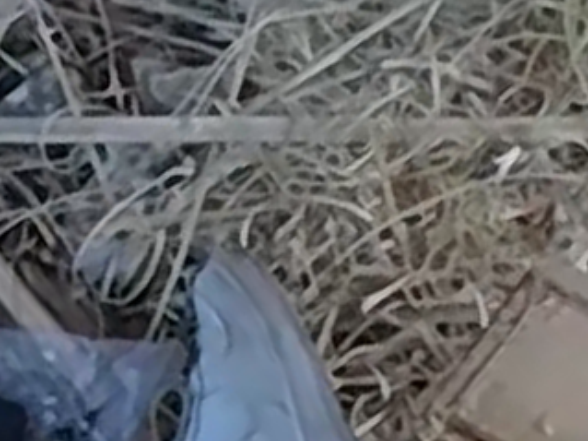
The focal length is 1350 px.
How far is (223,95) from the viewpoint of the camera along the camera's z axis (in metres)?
1.059

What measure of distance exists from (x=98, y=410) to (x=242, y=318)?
125 mm

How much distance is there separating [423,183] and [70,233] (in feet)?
0.868

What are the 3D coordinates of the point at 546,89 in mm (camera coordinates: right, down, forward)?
(194, -101, 1038)

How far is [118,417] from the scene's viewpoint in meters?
0.843

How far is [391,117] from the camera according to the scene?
1004 mm

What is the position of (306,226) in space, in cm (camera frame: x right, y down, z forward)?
(0.9, 0.4, 98.0)

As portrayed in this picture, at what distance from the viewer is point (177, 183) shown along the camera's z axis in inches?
40.26

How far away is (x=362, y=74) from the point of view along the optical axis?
1.079 metres

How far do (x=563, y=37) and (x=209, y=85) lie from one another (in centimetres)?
27.9

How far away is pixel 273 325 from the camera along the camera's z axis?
0.802 metres

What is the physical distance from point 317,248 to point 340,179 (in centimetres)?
6.0

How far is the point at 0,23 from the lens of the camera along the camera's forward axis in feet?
3.786

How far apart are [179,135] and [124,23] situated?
19.7 centimetres

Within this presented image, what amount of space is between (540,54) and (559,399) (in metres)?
0.650

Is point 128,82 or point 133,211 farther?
point 128,82

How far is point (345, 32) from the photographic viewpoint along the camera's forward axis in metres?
1.109

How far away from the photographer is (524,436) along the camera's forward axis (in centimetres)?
42.5

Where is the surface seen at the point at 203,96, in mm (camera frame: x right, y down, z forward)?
(-70, -96, 1059)
